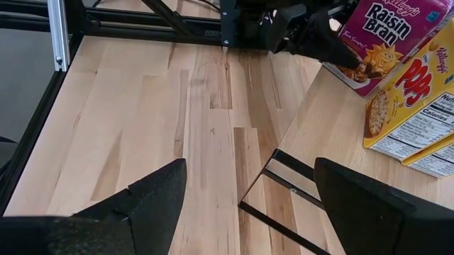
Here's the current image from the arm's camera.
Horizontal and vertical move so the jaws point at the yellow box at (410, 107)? right 14.9 cm, then up 0.1 cm
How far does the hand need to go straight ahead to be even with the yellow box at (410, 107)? 10.2 cm
